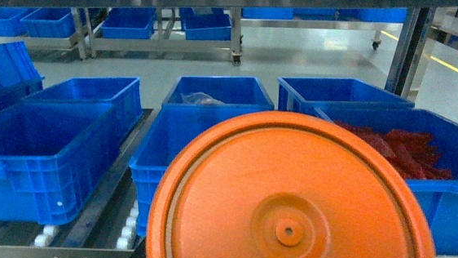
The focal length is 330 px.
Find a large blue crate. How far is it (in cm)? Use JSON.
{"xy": [320, 93], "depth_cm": 142.9}
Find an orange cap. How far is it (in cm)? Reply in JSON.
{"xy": [286, 229], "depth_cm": 7.3}
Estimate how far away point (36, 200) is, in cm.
66.7
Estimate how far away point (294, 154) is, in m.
0.070
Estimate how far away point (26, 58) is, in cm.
133.2
